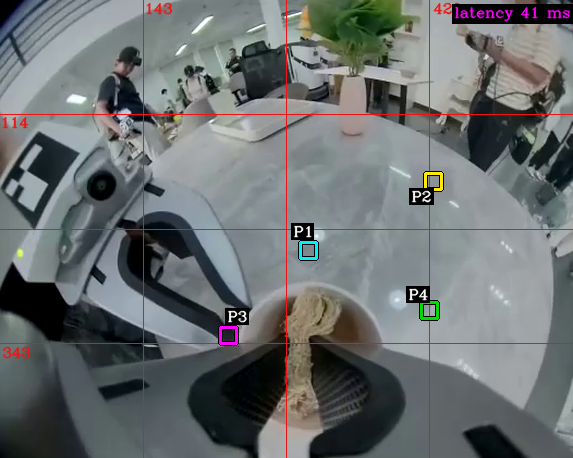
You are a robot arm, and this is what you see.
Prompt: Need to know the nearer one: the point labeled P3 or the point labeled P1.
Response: point labeled P3

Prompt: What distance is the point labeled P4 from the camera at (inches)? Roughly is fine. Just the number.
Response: 5

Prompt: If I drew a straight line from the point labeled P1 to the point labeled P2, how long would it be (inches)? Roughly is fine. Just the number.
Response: 10

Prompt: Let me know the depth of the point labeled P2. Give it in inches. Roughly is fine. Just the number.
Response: 9

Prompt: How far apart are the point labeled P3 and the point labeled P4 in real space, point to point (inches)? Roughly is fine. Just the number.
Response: 8

